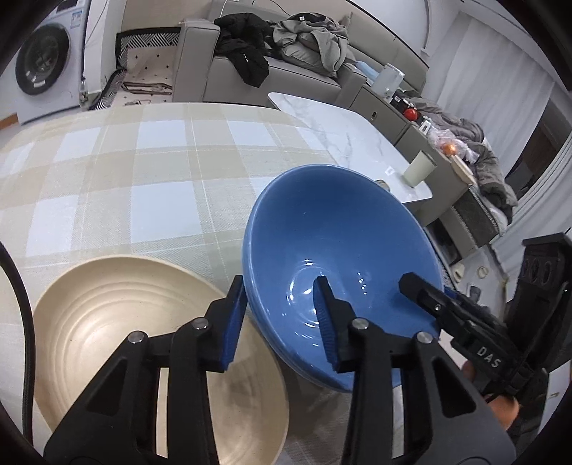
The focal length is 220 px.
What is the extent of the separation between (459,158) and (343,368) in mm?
1611

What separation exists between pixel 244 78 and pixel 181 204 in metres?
1.593

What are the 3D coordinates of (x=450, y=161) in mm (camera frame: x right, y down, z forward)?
(1121, -415, 1044)

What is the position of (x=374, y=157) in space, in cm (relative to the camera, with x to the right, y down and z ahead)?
(35.4, -24.8, 71.7)

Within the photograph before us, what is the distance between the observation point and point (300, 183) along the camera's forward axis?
0.179m

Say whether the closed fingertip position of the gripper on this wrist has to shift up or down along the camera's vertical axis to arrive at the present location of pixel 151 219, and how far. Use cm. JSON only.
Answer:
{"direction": "up", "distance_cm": 4.3}

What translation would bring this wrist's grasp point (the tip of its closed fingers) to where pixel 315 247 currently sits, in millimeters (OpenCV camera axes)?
(37, -15, 77)

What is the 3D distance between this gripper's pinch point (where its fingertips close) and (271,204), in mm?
58

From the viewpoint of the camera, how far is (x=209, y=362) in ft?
0.216

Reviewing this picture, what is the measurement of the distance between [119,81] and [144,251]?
7.604ft

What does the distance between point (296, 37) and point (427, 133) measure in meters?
1.483

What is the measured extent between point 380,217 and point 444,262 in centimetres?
212.1

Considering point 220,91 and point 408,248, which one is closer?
point 408,248

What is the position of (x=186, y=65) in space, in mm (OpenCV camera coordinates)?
(-632, -1129, 1141)

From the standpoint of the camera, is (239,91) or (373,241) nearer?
(373,241)

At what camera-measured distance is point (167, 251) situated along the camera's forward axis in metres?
0.202

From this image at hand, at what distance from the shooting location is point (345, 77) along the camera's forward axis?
1742mm

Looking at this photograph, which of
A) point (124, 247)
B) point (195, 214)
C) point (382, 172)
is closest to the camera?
point (124, 247)

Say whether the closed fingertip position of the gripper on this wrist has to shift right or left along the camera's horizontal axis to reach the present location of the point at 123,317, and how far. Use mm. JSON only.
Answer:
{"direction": "left", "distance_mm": 133}

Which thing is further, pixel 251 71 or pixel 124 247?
pixel 251 71

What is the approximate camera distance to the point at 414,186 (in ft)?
2.139

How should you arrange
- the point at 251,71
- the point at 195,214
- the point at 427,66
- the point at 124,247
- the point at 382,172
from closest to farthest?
the point at 124,247, the point at 195,214, the point at 382,172, the point at 251,71, the point at 427,66

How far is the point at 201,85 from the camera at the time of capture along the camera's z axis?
1332 mm

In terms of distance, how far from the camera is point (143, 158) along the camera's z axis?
274 millimetres

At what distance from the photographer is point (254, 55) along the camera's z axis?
1276mm

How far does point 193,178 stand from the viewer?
28.4 centimetres

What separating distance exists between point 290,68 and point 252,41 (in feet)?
1.365
